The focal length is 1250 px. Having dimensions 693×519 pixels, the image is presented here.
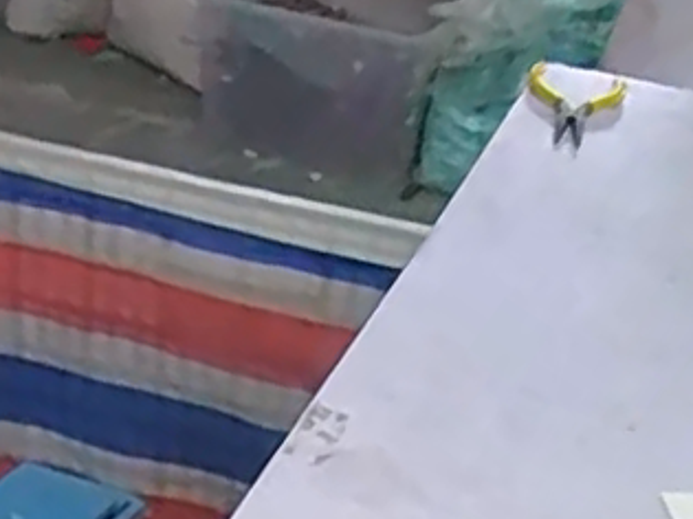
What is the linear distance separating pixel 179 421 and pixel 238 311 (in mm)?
169

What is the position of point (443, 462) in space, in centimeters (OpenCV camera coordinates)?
(3.4, 7.2, 44.0)

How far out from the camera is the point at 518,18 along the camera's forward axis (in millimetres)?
2185

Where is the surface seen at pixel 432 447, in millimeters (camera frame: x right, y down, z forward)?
(31, 67, 447)

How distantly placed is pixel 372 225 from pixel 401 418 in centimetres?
75.3

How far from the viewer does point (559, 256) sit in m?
0.591

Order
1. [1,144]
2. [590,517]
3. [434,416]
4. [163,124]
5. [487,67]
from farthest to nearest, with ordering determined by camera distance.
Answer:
[163,124] > [487,67] > [1,144] > [434,416] > [590,517]

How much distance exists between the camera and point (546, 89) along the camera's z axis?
0.819 meters

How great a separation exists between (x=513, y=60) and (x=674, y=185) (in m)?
1.529

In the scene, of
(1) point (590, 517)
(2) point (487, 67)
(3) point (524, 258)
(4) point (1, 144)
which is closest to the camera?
(1) point (590, 517)

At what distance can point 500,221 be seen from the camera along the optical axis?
642mm

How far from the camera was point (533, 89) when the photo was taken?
820mm

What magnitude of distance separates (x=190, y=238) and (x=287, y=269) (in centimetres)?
10.4

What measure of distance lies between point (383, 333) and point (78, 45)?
8.227 ft

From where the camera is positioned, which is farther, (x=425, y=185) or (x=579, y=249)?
(x=425, y=185)

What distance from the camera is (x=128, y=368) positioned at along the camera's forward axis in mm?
1375

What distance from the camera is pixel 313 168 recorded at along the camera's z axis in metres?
2.379

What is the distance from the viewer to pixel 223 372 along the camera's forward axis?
4.350ft

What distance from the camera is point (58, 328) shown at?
138.4 cm

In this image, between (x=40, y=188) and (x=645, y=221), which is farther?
(x=40, y=188)

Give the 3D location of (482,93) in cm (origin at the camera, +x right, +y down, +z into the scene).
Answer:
(25.0, -30.5, 227.2)

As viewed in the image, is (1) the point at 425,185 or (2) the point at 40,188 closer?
(2) the point at 40,188

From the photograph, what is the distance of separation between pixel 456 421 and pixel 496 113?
1815 mm
